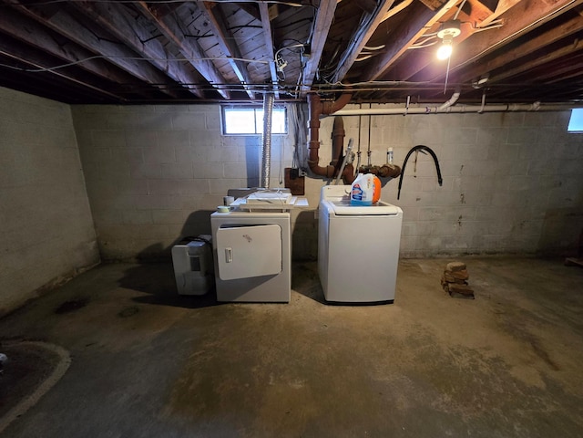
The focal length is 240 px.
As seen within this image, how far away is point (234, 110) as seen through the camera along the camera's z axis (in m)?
3.04

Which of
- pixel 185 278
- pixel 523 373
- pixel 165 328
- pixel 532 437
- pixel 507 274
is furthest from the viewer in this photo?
pixel 507 274

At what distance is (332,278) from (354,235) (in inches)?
17.7

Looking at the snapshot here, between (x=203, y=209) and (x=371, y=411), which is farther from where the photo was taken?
(x=203, y=209)

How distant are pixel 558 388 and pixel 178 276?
9.38 feet

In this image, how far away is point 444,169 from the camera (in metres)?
3.11

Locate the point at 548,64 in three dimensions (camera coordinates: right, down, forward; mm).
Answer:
(2272, -1363, 2115)

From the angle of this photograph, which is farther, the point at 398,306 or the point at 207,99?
the point at 207,99

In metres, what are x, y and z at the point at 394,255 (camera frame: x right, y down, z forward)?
(0.91, 0.32, 2.11)

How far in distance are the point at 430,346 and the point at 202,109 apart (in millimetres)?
3322

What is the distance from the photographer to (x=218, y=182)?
3.11m

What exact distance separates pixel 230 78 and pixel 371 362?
2852 mm

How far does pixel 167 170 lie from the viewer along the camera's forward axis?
308cm

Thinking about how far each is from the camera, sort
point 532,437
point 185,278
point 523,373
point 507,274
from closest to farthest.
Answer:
point 532,437, point 523,373, point 185,278, point 507,274

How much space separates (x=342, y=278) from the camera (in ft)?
7.10

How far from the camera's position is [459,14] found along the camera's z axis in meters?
1.38

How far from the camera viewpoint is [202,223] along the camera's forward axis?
10.5 feet

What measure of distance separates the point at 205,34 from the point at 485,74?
2547 millimetres

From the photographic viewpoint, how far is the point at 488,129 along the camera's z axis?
3.01m

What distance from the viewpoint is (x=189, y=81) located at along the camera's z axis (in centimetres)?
239

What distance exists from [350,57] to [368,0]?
0.54m

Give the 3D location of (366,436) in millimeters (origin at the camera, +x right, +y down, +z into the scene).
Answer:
(367, 1061, 1170)
